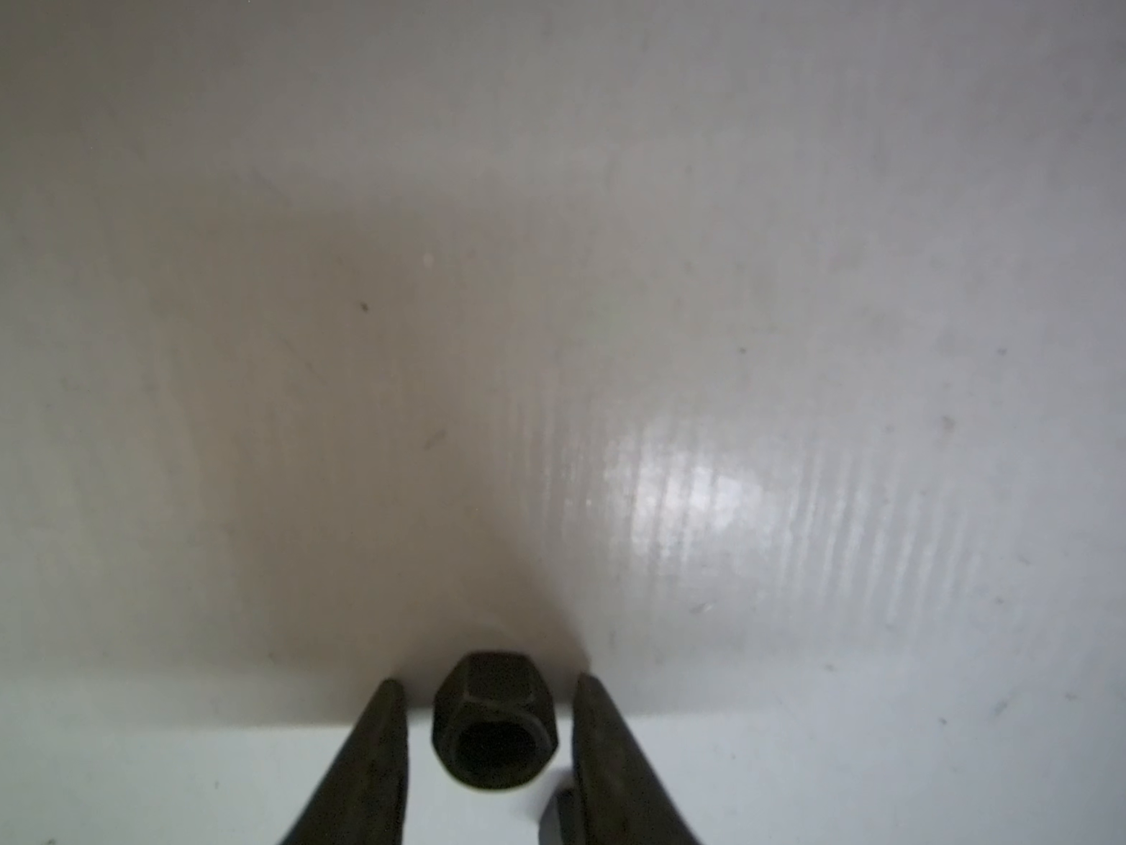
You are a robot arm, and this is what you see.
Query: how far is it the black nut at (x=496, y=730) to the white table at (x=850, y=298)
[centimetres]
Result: about 8.8 cm
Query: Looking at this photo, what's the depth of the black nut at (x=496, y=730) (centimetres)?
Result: about 8.9 cm
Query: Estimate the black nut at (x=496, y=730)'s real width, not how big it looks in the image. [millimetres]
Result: about 22 mm
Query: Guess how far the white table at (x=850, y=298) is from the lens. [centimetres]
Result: about 6.9 cm
